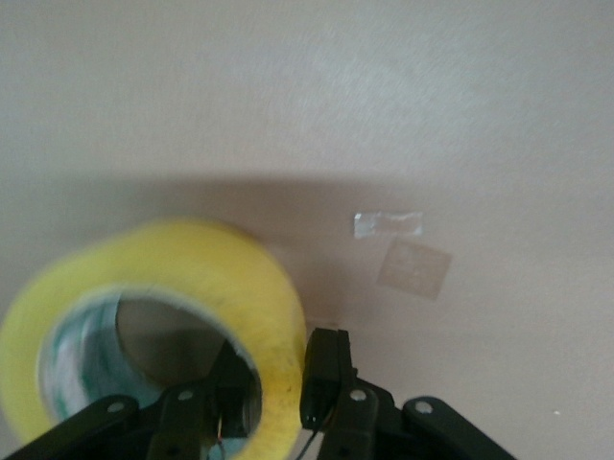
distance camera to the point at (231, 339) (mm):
122
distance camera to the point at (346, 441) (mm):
84
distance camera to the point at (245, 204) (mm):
168
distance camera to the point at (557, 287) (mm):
174
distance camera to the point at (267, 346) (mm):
121
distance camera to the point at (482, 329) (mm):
178
